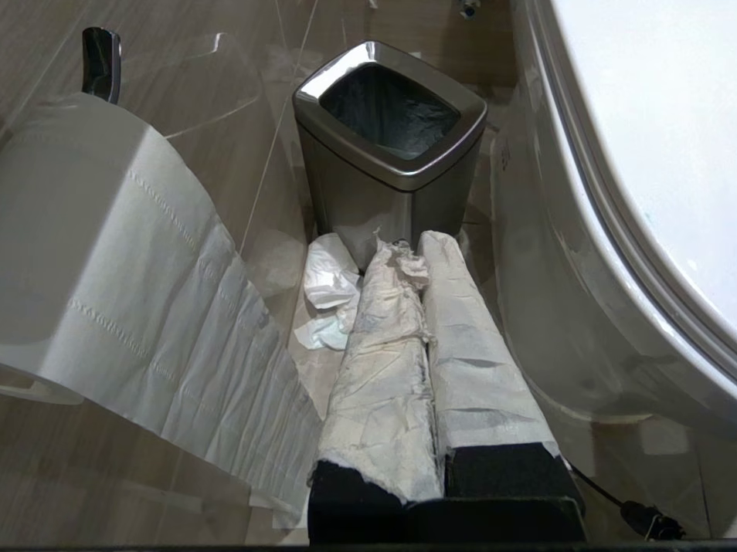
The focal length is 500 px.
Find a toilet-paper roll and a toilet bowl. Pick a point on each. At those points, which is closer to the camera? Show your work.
Toilet-paper roll: at (81, 288), depth ≈ 16.1 cm
Toilet bowl: at (675, 151), depth ≈ 37.8 cm
Depths: 16.1 < 37.8
Closer to the camera: toilet-paper roll
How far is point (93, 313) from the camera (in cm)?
16.5
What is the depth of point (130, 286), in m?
0.18
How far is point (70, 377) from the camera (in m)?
0.16
